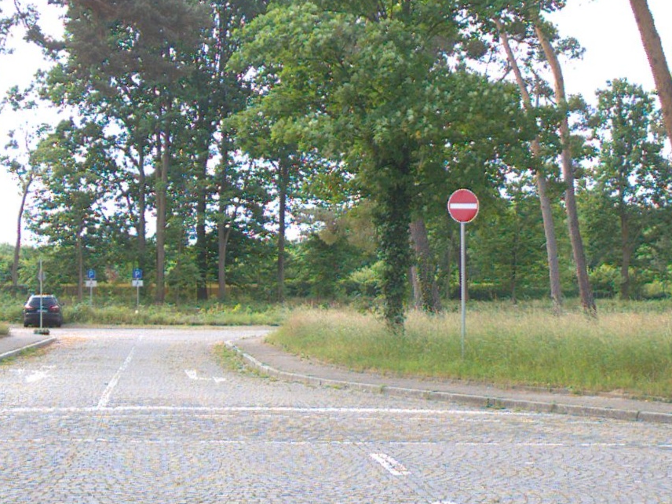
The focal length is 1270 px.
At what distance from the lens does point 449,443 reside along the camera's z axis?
44.4 feet

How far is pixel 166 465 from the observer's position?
1122cm

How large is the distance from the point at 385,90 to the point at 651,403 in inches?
402

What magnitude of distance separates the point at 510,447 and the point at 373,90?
15.6 metres

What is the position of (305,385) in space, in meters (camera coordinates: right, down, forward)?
(-0.55, 2.31, 23.03)

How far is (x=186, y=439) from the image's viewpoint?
13375 mm

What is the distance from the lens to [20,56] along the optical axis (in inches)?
1743

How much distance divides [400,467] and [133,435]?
3579 millimetres

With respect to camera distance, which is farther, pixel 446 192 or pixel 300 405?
pixel 446 192

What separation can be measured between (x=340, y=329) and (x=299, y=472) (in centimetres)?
1934

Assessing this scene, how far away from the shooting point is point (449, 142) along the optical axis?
92.2 ft

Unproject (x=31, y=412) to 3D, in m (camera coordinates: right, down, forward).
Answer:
(-4.03, 2.03, 16.60)

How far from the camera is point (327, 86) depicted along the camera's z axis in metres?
26.7

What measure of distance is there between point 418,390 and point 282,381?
129 inches

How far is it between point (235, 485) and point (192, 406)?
7761 millimetres

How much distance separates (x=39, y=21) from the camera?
43.7 m

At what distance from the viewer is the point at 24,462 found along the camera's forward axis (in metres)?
11.2

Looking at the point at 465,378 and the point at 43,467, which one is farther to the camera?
the point at 465,378

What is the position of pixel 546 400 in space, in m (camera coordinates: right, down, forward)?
(3.15, 2.12, 19.03)

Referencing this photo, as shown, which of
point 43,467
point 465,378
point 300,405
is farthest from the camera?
point 465,378

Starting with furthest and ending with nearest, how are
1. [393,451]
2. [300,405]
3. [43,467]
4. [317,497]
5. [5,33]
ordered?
[5,33], [300,405], [393,451], [43,467], [317,497]

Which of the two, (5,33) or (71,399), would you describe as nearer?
(71,399)

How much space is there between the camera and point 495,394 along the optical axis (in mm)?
19913
